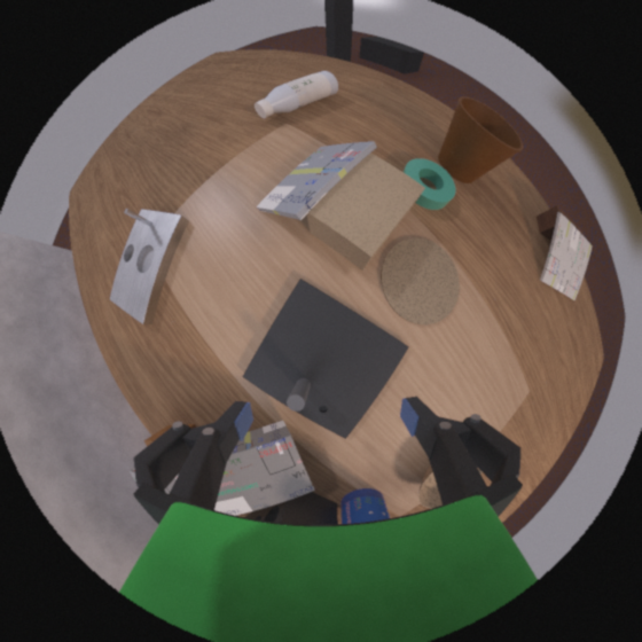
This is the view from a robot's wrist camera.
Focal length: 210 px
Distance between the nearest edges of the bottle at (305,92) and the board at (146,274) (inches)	7.2 inches
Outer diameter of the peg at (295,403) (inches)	0.5 inches
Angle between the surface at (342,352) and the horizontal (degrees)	0 deg
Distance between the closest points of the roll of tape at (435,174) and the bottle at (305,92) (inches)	7.1 inches
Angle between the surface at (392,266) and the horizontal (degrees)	0 deg
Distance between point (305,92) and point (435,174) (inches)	8.5 inches
